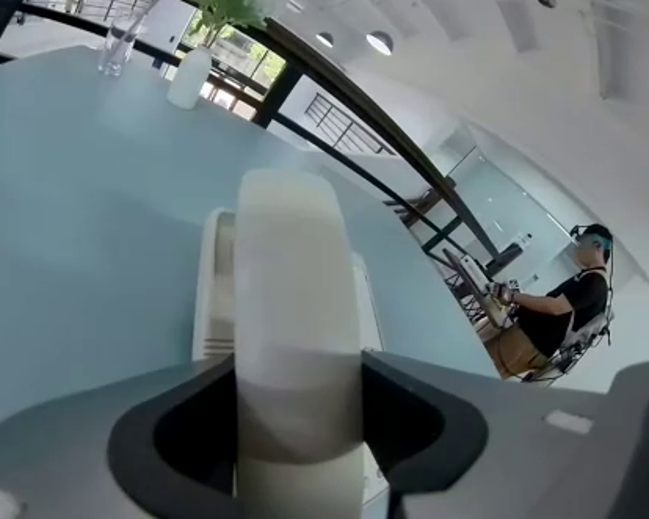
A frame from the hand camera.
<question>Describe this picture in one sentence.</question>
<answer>A tilted gripper view shows a rounded white object close to the camera over a pale blue-grey table, with a vase and a glass near the far edge and a seated person working in the background on the right.</answer>
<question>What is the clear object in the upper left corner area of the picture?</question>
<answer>It is a clear drinking glass with something sticking out of it.</answer>
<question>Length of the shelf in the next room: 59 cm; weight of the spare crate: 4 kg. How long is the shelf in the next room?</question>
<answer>59 cm</answer>
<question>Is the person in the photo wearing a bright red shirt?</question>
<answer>No, the person's shirt is black.</answer>
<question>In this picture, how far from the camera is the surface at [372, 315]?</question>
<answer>8.3 inches</answer>
